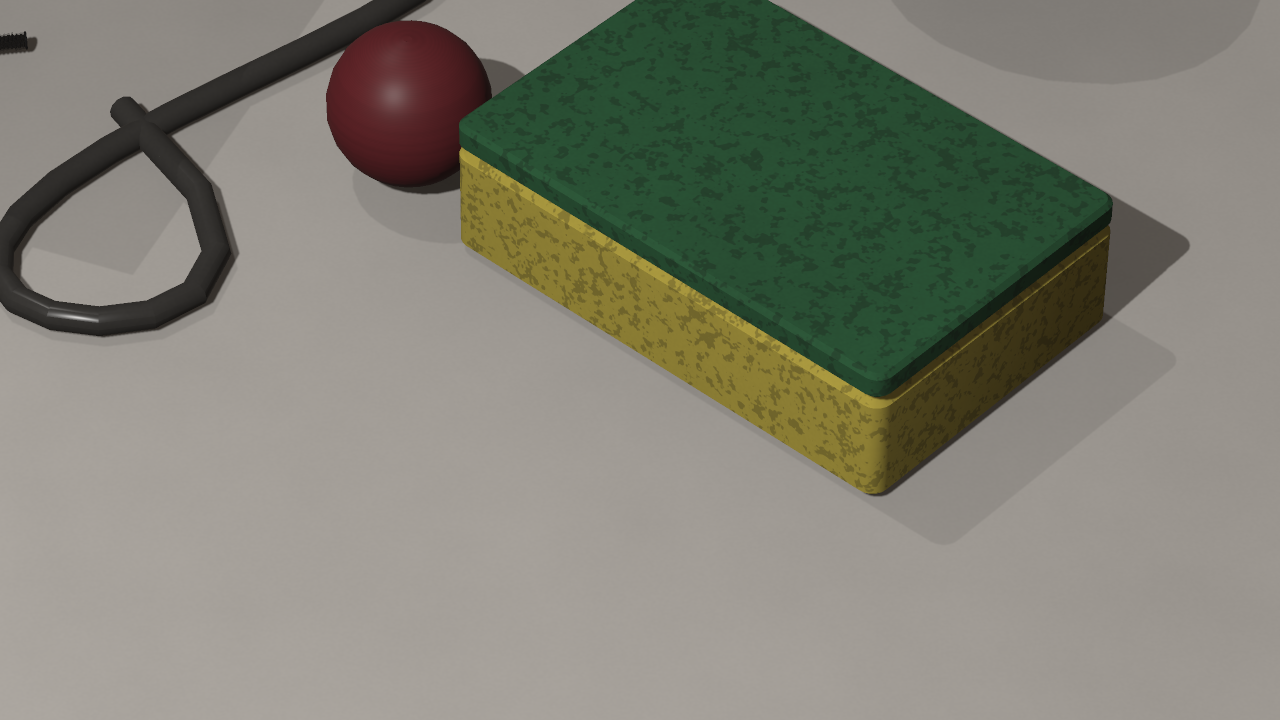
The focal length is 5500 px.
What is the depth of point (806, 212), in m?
1.040
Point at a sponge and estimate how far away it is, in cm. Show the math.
Location: (786, 227)
Endpoints: (539, 66), (1033, 373)
Span in pixels = sqrt((1033 - 539)^2 + (373 - 66)^2) = 582 px
Real span: about 11.4 cm
Depth = focal length * real span / span in pixels = 5500 * 11.4 / 582 = 107.7 cm
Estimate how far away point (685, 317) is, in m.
1.038
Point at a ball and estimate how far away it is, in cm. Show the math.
Location: (404, 101)
Endpoints: (370, 177), (437, 25)
Span in pixels = sqrt((437 - 370)^2 + (177 - 25)^2) = 166 px
Real span: about 3.3 cm
Depth = focal length * real span / span in pixels = 5500 * 3.3 / 166 = 109.3 cm
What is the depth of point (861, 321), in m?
1.017
